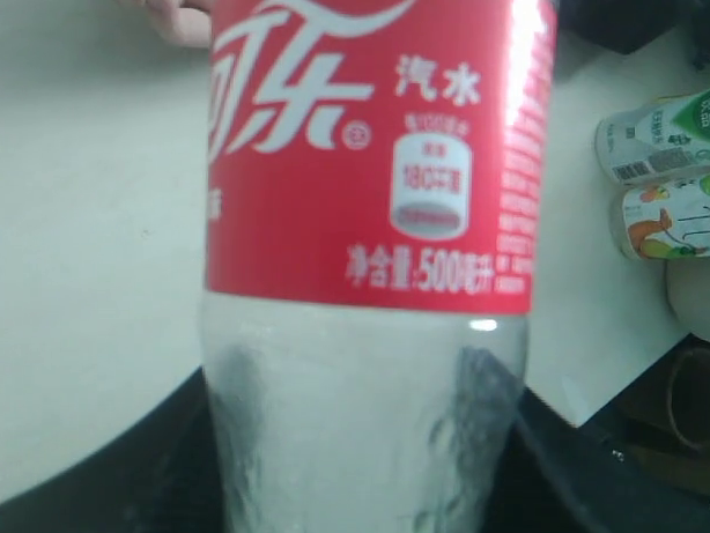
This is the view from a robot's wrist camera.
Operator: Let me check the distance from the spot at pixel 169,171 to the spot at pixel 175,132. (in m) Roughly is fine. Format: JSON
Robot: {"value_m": 0.02}
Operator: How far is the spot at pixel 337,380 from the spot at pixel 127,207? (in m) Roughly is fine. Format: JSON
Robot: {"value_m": 0.24}
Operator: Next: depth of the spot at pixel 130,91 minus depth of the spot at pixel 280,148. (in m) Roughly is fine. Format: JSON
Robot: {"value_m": 0.21}
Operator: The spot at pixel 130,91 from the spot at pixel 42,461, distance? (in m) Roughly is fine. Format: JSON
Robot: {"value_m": 0.17}
